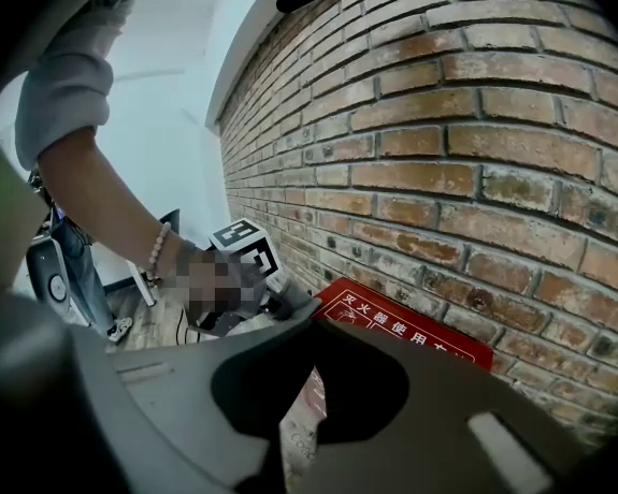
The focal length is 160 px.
Quick one: the brick wall seen at (457, 166) nearer the lens than the red fire extinguisher box seen at (408, 334)? True or false?

True

Need depth of the spot at pixel (195, 155) from the camera. [centimetres] Number only.

126.5

camera to the spot at pixel (201, 131) distance pls
[centimetres] Number only.

122.3

distance camera the spot at pixel (434, 109)
[centimetres] Number only.

15.9

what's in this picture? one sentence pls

A wrist or gripper camera view with dark gripper parts in front, a person's arm reaching in from the left, and a red panel with white Chinese text against a brick wall.

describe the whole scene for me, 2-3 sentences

The view is wide-angle, with a brick wall filling the right side and a pale wall on the left. An arm with a rolled-up sleeve and a beaded bracelet reaches toward a black-and-white marker, and the hand is pixelated. A red panel with white Chinese characters sits by the bricks, someone's legs and shoe show at the left, and grey and black gripper parts fill the bottom.

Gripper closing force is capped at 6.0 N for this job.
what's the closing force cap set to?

It's capped at 6.0 N.

